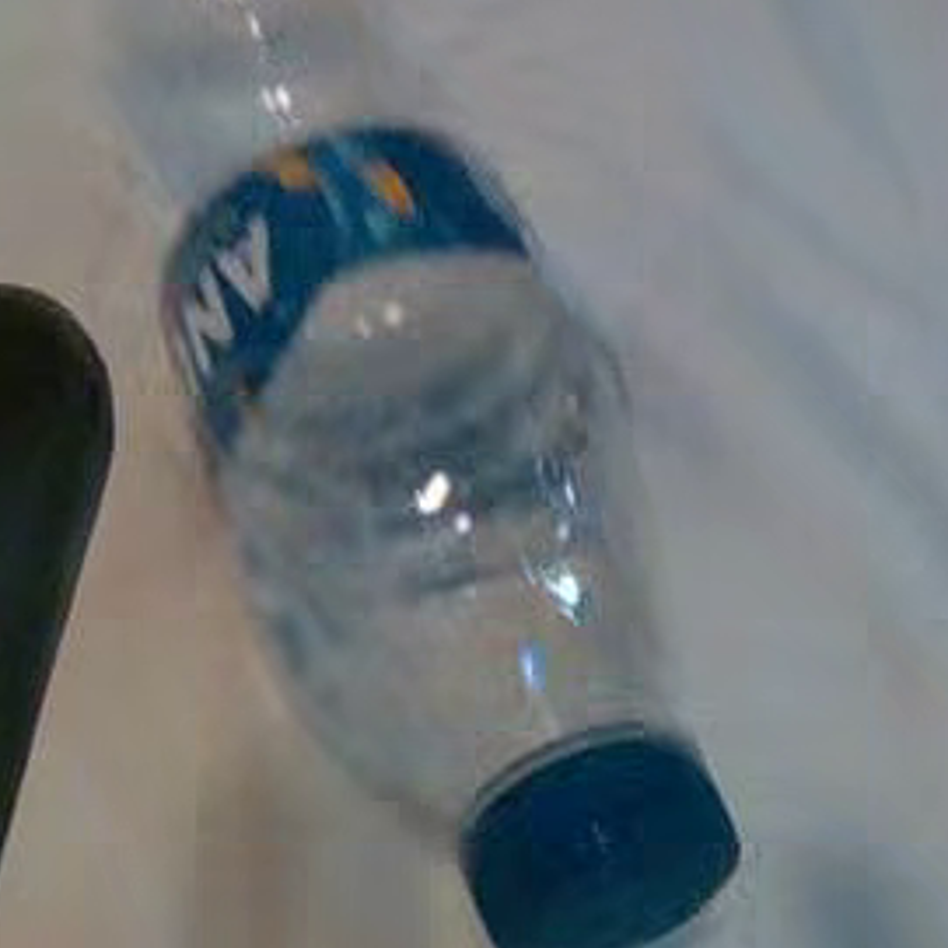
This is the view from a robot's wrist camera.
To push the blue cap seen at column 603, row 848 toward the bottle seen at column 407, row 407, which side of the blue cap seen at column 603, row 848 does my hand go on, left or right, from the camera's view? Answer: right
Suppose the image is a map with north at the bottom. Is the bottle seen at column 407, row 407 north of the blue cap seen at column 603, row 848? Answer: no
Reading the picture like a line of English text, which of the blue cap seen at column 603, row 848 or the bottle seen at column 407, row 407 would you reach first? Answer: the bottle
